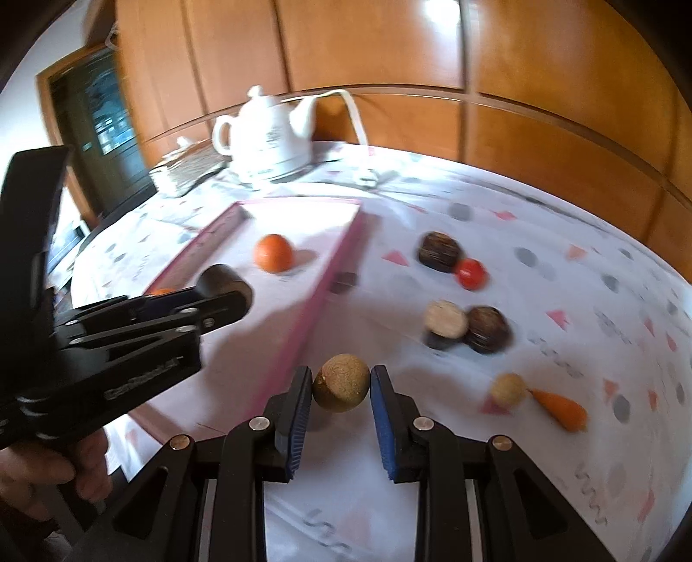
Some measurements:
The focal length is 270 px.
**I'm curious how wide the brown round fruit at pixel (x=342, y=381) is. Tell me briefly.**
Just about 2.3 centimetres.

**The red tomato at pixel (x=472, y=276) is how far from the camera? Tell me briefly.**
21.7 centimetres, roughly.

**Checking: how far is the brown round fruit at pixel (x=342, y=381) from my camera right now? Answer in a sentence.**
It's 11.1 centimetres away.

**What's the z-distance of the pink-rimmed tray at pixel (x=248, y=358) from the camera? Tell me briefly.**
Looks like 19.5 centimetres.

